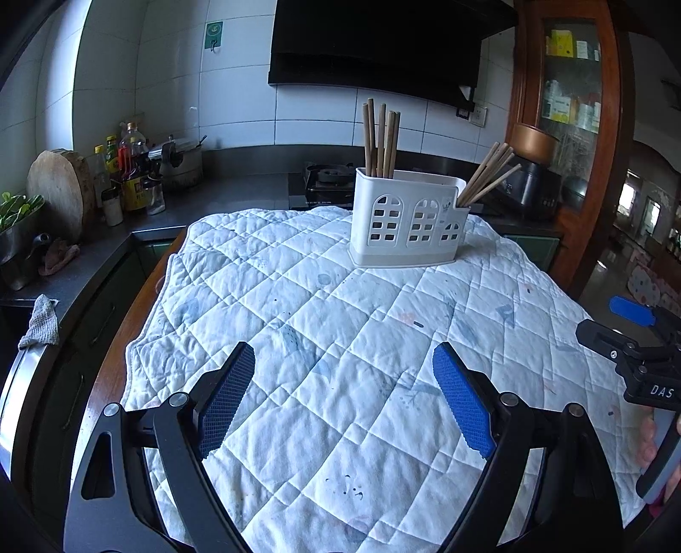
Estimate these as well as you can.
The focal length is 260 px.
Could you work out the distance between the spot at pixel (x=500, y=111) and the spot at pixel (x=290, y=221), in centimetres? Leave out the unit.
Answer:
128.9
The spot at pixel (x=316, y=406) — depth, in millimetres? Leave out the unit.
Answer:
211
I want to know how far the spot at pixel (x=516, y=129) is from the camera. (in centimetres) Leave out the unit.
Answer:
79.7
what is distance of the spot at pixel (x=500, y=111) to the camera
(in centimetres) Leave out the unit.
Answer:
99.8
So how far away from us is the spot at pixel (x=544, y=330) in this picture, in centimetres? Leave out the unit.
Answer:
30.4
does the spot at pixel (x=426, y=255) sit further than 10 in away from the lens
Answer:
yes
